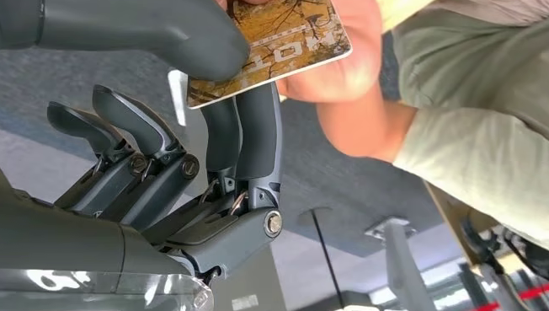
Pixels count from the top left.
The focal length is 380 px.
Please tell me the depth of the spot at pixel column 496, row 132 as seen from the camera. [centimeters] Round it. 39 cm
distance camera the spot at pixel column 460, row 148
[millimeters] 392 mm
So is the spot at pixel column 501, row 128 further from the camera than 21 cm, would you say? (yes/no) Yes
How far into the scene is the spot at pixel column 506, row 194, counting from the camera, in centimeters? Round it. 39 cm
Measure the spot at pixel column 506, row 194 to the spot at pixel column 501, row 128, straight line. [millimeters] 70 mm
